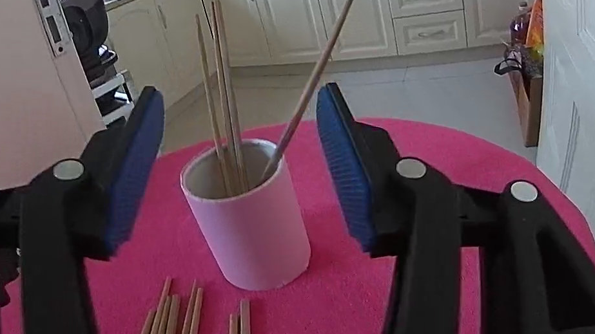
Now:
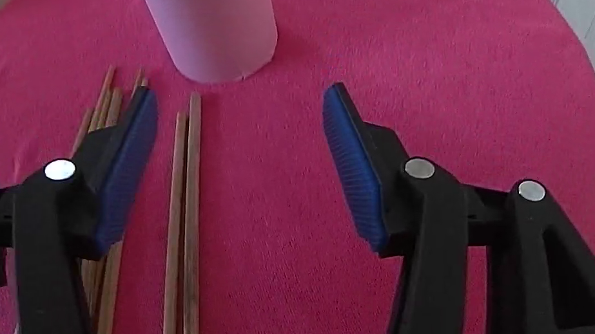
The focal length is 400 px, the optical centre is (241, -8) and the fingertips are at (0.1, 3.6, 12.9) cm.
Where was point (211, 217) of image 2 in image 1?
out of view
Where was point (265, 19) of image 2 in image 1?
[300, 239]
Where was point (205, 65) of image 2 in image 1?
[251, 277]
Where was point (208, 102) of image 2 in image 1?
[255, 306]
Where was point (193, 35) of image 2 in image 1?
[241, 255]
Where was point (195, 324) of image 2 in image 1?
out of view
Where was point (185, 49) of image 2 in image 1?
[234, 266]
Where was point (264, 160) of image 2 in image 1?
out of view
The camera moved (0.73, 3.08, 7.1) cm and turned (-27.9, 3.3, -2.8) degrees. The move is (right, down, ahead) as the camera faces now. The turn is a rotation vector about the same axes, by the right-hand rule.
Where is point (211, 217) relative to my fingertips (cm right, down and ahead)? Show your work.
Same point in image 1: out of view, so can't triangulate
Depth ≈ 18.3 cm
Right of the camera ≈ -1.5 cm
Down from the camera ≈ 11.6 cm
From the fingertips = (right, down, depth) - fingertips = (-1.5, 11.6, 18.3) - (0.1, 3.6, 12.9) = (-1.6, 8.0, 5.4) cm
Between the fingers? no
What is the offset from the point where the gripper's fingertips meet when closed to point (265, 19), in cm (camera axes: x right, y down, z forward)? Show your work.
Same point in image 1: (300, 239)
Lens distortion: too large to triangulate
Depth ≈ 24.8 cm
Right of the camera = (x - centre x) * depth / focal length = (265 - 241) * 24.8 / 400 = 1.5 cm
Down from the camera = (y - centre y) * depth / focal length = (19 - (-8)) * 24.8 / 400 = 1.7 cm
From the fingertips = (right, down, depth) - fingertips = (1.5, 1.7, 24.8) - (0.1, 3.6, 12.9) = (1.4, -1.9, 11.9) cm
Between the fingers? no
